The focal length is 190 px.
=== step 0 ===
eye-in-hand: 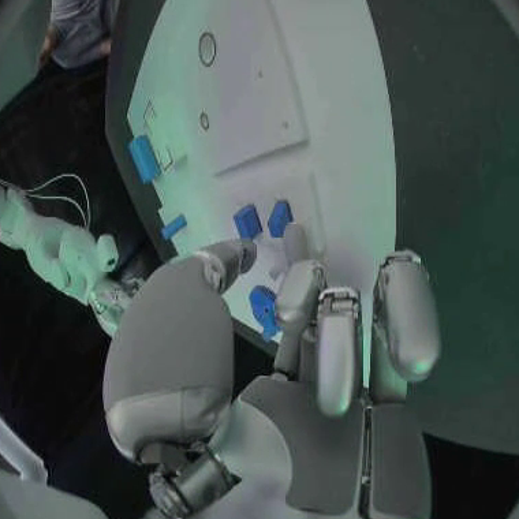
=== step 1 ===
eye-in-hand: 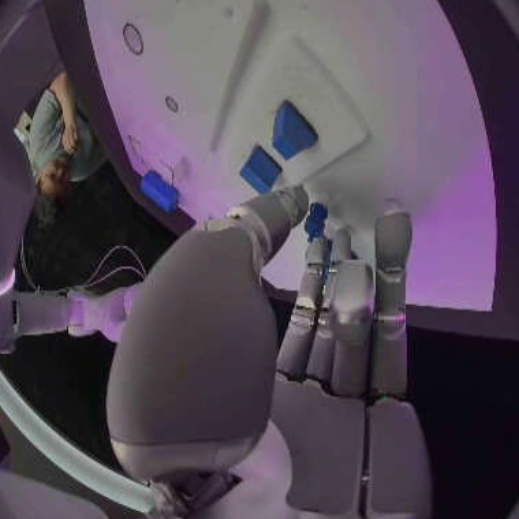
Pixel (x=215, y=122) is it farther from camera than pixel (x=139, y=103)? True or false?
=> False.
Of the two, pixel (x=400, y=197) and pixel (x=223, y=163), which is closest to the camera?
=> Of pixel (x=223, y=163) and pixel (x=400, y=197), the one nearer the lens is pixel (x=400, y=197).
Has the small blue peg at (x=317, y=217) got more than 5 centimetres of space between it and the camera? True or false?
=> True.
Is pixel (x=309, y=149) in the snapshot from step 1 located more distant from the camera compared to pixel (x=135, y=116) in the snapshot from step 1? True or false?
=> False.
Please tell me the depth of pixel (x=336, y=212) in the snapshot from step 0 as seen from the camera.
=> The z-distance from the camera to pixel (x=336, y=212) in the snapshot from step 0 is 11.7 centimetres.
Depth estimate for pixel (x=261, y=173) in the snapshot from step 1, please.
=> The depth of pixel (x=261, y=173) in the snapshot from step 1 is 11.3 centimetres.
